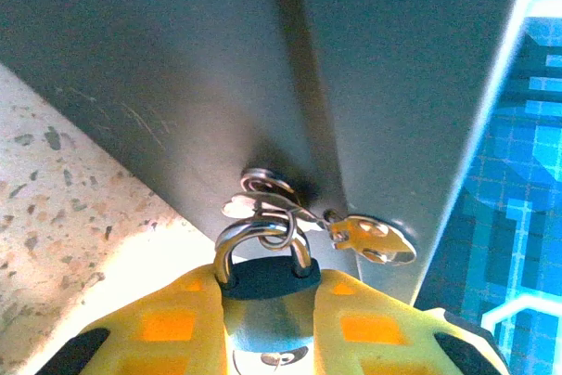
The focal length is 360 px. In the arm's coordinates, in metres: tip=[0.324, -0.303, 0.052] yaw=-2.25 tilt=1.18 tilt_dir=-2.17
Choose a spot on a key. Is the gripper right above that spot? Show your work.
Key: pixel (373, 241)
Where the gripper would land: (146, 252)
Error right in the picture ≈ 0.005 m
Error up in the picture ≈ 0.019 m
Picture right, in the arm's axes = (cos(yaw), sin(yaw)) = (cos(-2.25), sin(-2.25)) = (-0.628, -0.778)
Picture up, in the arm's axes = (-sin(yaw), cos(yaw)) = (0.778, -0.628)
Move = error right * picture right + error up * picture up = 0.005 * (-0.628, -0.778) + 0.019 * (0.778, -0.628) = (0.012, -0.016) m
New position = tip + move = (0.324, -0.303) + (0.012, -0.016) = (0.336, -0.319) m
Length of the move = sqrt(0.012^2 + (-0.016)^2) = 0.02000 m
Lined up (within 0.02 m)? 0.02000 >= 0.02, so no
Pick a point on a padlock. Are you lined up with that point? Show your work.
Padlock: pixel (266, 281)
Where the gripper would land: (146, 252)
Error right in the picture ≈ -0.005 m, ignoring height (the point only appears right of the landing spot because of the viewpoint)
Error up in the picture ≈ 0.008 m, ignoring height (the point only appears below the landing spot because of the viewpoint)
Picture right, in the arm's axes = (cos(yaw), sin(yaw)) = (cos(-2.25), sin(-2.25)) = (-0.628, -0.778)
Picture up, in the arm's axes = (-sin(yaw), cos(yaw)) = (0.778, -0.628)
Move = error right * picture right + error up * picture up = -0.005 * (-0.628, -0.778) + 0.008 * (0.778, -0.628) = (0.009, -0.001) m
New position = tip + move = (0.324, -0.303) + (0.009, -0.001) = (0.333, -0.304) m
Length of the move = sqrt(0.009^2 + (-0.001)^2) = 0.009 m
Lined up (within 0.02 m)? 0.009 < 0.02, so yes
